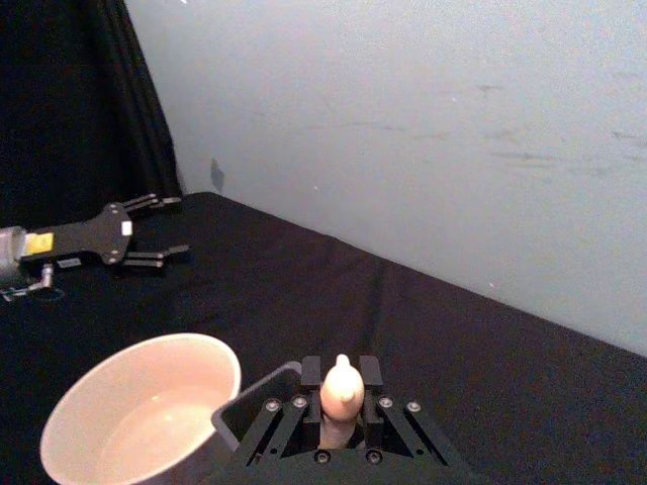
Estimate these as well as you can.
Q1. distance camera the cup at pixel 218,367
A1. 0.318 meters.

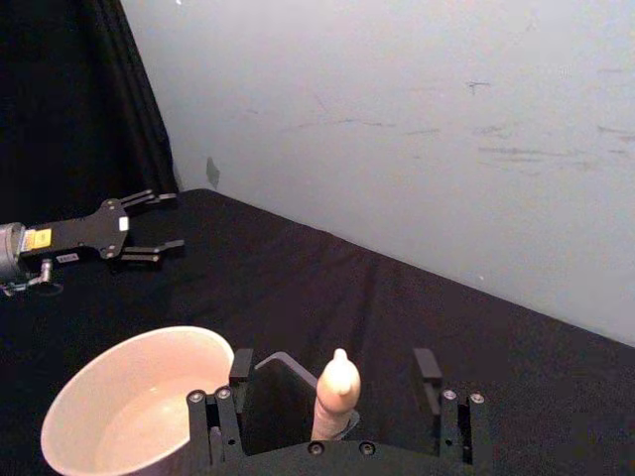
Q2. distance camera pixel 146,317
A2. 0.476 meters.

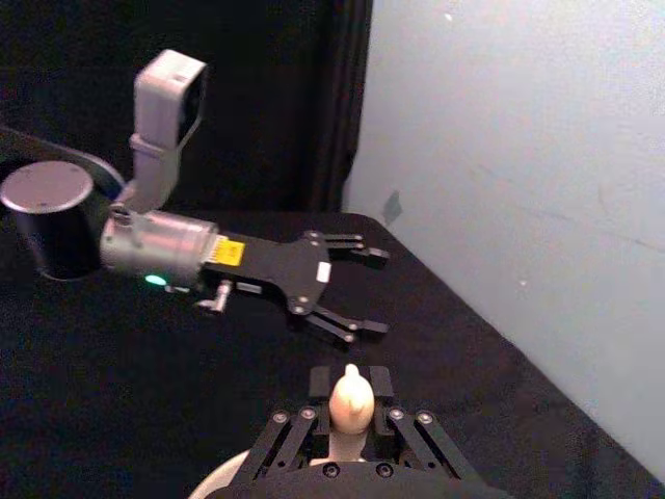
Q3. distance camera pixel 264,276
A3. 0.316 meters.

